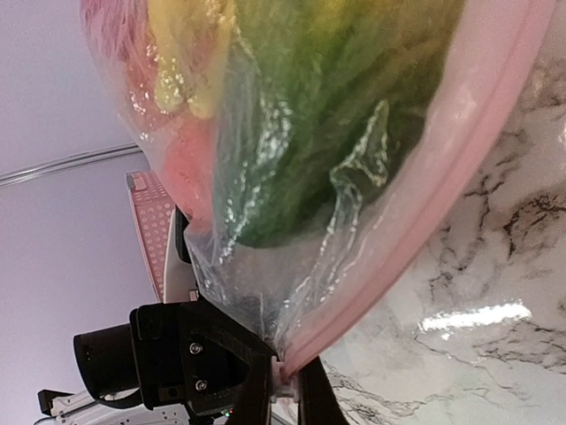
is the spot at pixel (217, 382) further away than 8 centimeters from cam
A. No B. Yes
B
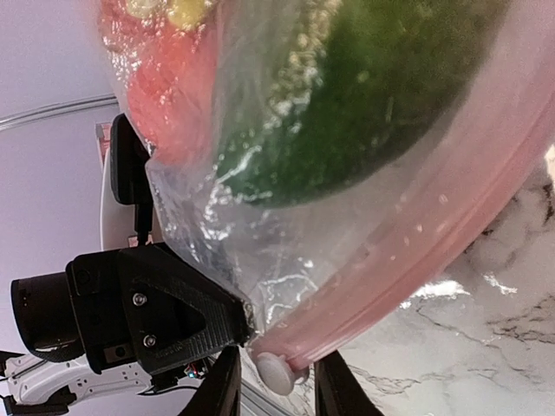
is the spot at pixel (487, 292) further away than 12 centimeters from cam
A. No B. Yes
A
